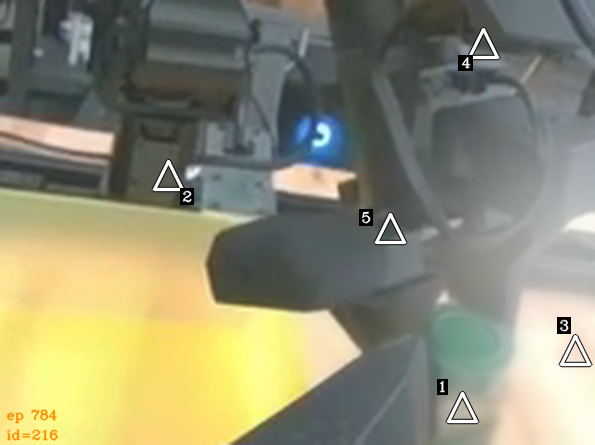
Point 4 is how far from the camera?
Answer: around 31.4 cm
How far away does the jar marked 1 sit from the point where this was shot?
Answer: around 41.1 cm
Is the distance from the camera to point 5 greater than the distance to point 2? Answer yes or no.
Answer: no
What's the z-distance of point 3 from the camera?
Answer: around 64.6 cm
